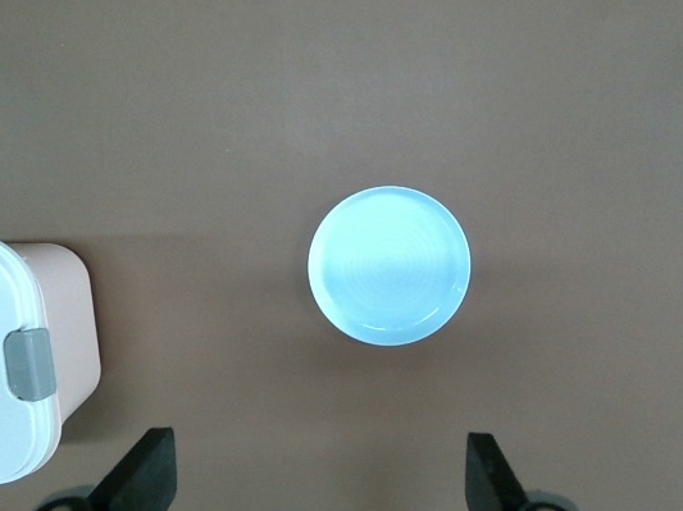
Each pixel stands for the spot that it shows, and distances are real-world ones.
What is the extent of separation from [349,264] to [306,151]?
0.138 metres

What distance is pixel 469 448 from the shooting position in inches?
5.85

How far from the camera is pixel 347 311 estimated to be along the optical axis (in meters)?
0.587

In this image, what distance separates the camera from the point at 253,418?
619 millimetres

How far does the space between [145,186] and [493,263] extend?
41.5cm

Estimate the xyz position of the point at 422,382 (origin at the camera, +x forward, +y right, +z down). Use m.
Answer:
(0.603, 0.099, 0.156)

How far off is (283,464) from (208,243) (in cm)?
29.4

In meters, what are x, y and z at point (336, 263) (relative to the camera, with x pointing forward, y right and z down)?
(0.579, -0.006, 0.009)

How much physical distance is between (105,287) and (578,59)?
0.604 m

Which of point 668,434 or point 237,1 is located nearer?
point 237,1

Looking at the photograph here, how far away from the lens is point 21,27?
55.9 cm

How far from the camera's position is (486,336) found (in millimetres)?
590

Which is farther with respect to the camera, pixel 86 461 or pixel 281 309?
pixel 86 461

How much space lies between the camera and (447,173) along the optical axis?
1.847ft

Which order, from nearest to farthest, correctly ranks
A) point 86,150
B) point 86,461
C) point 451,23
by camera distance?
point 451,23, point 86,150, point 86,461

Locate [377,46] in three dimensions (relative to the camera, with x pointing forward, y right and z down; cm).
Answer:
(54.5, 4.0, -22.9)

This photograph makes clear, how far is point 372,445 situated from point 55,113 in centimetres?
54.2

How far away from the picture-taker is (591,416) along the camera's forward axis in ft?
1.968

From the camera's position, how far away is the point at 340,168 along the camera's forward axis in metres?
0.567

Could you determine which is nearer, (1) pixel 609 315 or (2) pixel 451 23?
(2) pixel 451 23

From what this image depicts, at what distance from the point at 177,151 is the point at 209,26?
142 mm

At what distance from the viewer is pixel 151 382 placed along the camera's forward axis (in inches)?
24.29

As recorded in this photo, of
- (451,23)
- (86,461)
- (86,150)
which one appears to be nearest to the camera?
(451,23)
